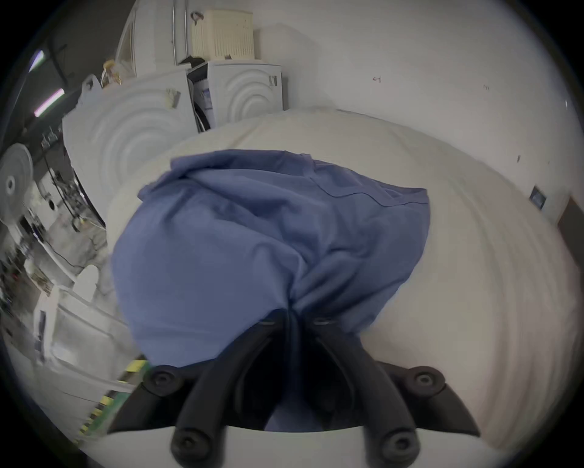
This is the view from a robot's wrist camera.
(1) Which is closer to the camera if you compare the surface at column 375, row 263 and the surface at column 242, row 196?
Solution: surface at column 375, row 263
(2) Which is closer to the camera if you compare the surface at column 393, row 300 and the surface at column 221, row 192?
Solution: surface at column 393, row 300
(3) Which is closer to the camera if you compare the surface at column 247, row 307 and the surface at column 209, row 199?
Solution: surface at column 247, row 307
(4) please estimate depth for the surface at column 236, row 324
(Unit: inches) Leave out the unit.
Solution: 4.3
